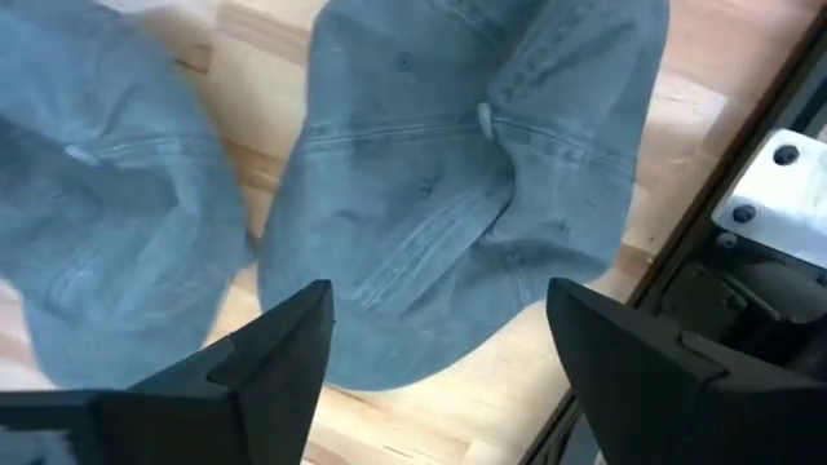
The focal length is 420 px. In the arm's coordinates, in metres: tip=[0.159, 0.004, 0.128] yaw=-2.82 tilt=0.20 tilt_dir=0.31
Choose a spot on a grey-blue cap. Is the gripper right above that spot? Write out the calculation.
Grey-blue cap: at (455, 194)
Spot straight below the gripper: (476, 193)
Offset right in the image ≈ -0.010 m
Offset up in the image ≈ -0.003 m
Image right, in the arm's axes = (cos(yaw), sin(yaw)) = (cos(-2.82), sin(-2.82)) = (-0.949, -0.316)
Image up, in the arm's axes = (-sin(yaw), cos(yaw)) = (0.316, -0.949)
Move = offset right × image right + offset up × image up = -0.010 × (-0.949, -0.316) + (-0.003) × (0.316, -0.949) = (0.009, 0.006) m
Target = tip + move = (0.159, 0.004) + (0.009, 0.006) = (0.168, 0.010) m
Length of the move = √(0.009² + 0.006²) = 0.011 m
Lined up (within 0.02 m)? 0.011 < 0.02, so yes
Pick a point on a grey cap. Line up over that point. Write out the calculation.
Grey cap: at (124, 252)
Spot straight below the gripper: (476, 193)
Offset right in the image ≈ -0.207 m
Offset up in the image ≈ -0.046 m
Image right, in the arm's axes = (cos(yaw), sin(yaw)) = (cos(-2.82), sin(-2.82)) = (-0.949, -0.316)
Image up, in the arm's axes = (-sin(yaw), cos(yaw)) = (0.316, -0.949)
Move = offset right × image right + offset up × image up = -0.207 × (-0.949, -0.316) + (-0.046) × (0.316, -0.949) = (0.182, 0.109) m
Target = tip + move = (0.159, 0.004) + (0.182, 0.109) = (0.341, 0.113) m
Length of the move = √(0.182² + 0.109²) = 0.212 m
Lined up before moving (within 0.02 m)? 0.212 ≥ 0.02, so no
